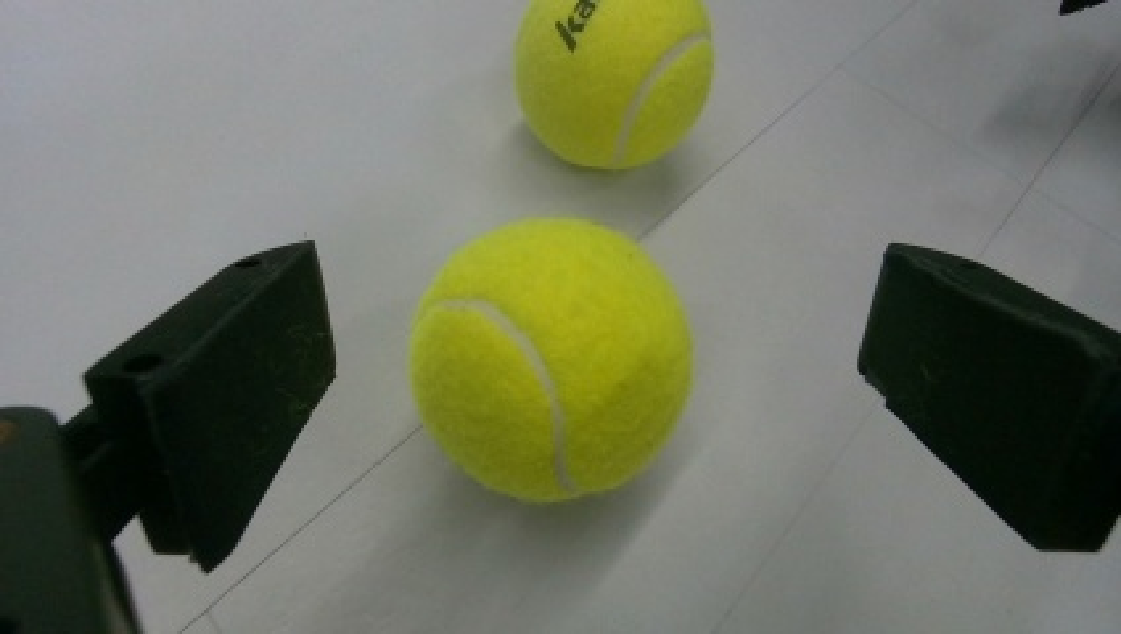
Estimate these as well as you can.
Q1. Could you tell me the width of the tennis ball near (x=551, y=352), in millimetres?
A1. 59 mm.

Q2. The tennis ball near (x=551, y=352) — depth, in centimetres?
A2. 10.8 cm.

